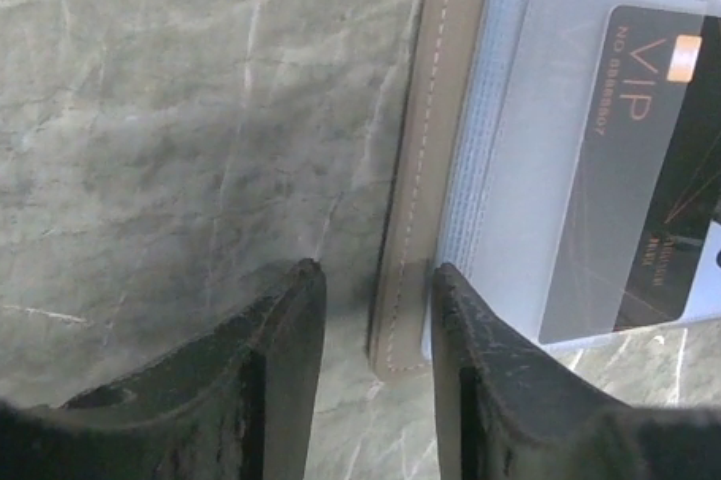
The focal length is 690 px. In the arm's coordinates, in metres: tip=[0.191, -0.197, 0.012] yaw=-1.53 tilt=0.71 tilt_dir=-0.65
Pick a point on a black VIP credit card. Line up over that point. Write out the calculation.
Black VIP credit card: pixel (677, 56)
Going straight down, the gripper lands at: (358, 256)
Error right in the image ≈ 0.078 m
Error up in the image ≈ 0.042 m
Image right, in the arm's axes = (cos(yaw), sin(yaw)) = (cos(-1.53), sin(-1.53)) = (0.041, -0.999)
Image up, in the arm's axes = (-sin(yaw), cos(yaw)) = (0.999, 0.041)
Move = error right × image right + error up × image up = 0.078 × (0.041, -0.999) + 0.042 × (0.999, 0.041) = (0.045, -0.076) m
Target = tip + move = (0.191, -0.197) + (0.045, -0.076) = (0.236, -0.273) m
Distance to move = √(0.045² + (-0.076)²) = 0.088 m
Lined up before moving (within 0.02 m)? 0.088 ≥ 0.02, so no
